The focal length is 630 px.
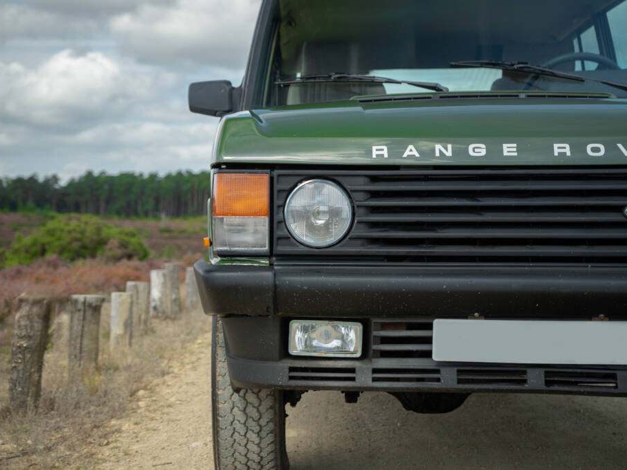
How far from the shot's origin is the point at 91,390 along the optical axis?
5.34 metres

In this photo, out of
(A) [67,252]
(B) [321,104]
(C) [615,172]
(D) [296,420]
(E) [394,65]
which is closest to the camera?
(C) [615,172]

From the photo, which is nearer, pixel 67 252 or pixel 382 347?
pixel 382 347

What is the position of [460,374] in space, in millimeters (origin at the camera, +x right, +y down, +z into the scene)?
(494, 471, 2120)

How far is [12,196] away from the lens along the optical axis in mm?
60668

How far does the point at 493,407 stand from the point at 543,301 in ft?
8.53

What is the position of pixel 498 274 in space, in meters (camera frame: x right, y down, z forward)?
(0.60, 0.13, 2.05)

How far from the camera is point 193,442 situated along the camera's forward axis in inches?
157

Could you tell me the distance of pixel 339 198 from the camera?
7.07ft

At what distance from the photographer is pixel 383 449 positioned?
3590 millimetres

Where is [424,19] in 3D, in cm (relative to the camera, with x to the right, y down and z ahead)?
(60, -116, 338)

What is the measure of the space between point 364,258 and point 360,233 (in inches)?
3.4

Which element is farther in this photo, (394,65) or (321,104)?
(394,65)

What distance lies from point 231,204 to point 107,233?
2051cm

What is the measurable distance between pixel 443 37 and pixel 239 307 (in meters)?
2.06

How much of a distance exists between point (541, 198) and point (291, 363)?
102 centimetres

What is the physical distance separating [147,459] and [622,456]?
269 cm

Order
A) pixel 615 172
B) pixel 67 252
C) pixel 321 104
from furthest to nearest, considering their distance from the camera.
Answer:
1. pixel 67 252
2. pixel 321 104
3. pixel 615 172

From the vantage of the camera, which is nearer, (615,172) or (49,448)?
(615,172)

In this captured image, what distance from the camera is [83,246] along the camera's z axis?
20447mm

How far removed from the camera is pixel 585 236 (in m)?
2.11

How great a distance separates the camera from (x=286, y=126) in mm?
2253

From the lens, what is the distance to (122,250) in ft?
67.9
